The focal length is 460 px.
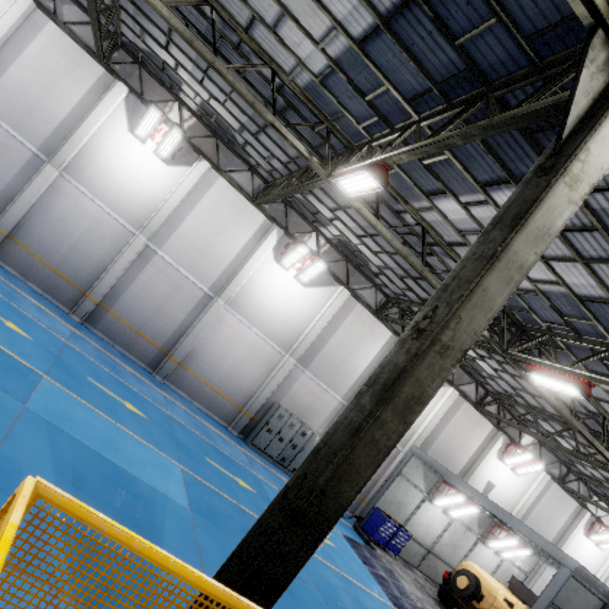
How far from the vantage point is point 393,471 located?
21138 mm

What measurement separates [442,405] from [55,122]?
68.3 feet

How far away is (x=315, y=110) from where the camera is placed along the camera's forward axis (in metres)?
11.6

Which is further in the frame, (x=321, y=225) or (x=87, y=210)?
(x=321, y=225)

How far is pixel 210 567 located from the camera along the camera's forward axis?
26.7ft

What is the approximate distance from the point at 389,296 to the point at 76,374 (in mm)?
14337

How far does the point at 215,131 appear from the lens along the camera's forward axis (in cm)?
1812

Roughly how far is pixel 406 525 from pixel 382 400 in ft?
65.1

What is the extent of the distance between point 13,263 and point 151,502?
12.0 m

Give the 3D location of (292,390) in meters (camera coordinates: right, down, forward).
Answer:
(-0.64, 3.87, 20.73)

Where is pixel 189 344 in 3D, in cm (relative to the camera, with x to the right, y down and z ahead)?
(-477, 165, 1856)

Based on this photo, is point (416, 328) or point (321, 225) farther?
point (321, 225)

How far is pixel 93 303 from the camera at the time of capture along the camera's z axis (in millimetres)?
17033

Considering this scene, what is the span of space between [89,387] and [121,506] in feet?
15.8

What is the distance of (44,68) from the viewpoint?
1570 centimetres

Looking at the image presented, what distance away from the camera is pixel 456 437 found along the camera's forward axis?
2426cm

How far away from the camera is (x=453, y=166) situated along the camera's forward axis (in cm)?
1029

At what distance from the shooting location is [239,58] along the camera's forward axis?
12119mm

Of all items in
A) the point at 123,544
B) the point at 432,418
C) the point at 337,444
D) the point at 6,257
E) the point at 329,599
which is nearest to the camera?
the point at 123,544

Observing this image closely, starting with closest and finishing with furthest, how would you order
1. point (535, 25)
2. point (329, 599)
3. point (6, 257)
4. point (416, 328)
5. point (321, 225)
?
point (416, 328) → point (535, 25) → point (329, 599) → point (6, 257) → point (321, 225)

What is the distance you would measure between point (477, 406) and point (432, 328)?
21921mm

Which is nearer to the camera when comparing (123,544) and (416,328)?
(123,544)

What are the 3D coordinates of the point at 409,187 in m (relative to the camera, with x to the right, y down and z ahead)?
(2.61, -2.97, 12.25)
